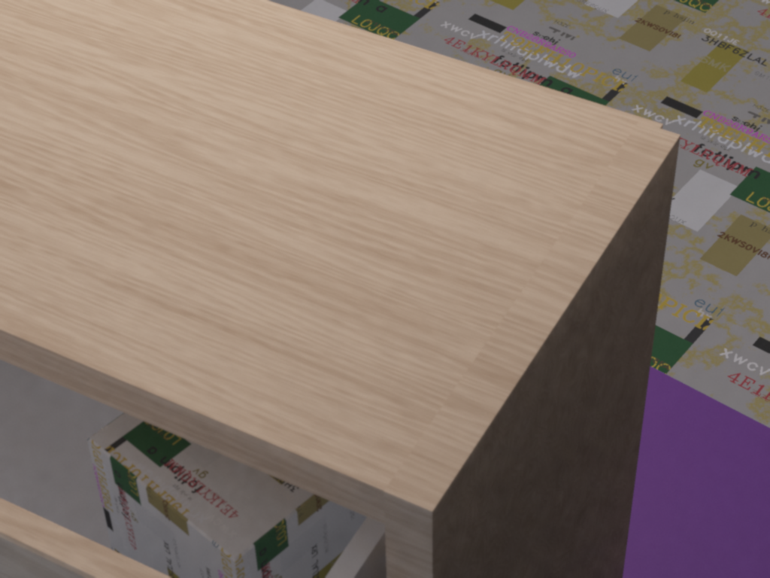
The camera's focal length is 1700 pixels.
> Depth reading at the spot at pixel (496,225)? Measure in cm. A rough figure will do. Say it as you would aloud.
fifty-eight centimetres
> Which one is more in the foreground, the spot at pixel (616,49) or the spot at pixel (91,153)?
the spot at pixel (91,153)
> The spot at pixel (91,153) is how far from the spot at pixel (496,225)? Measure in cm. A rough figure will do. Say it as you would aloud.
fifteen centimetres
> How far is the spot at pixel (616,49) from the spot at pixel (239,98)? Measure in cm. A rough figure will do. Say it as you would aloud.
one hundred sixty-four centimetres
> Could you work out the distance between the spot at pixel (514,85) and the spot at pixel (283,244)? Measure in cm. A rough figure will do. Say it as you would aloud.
twelve centimetres
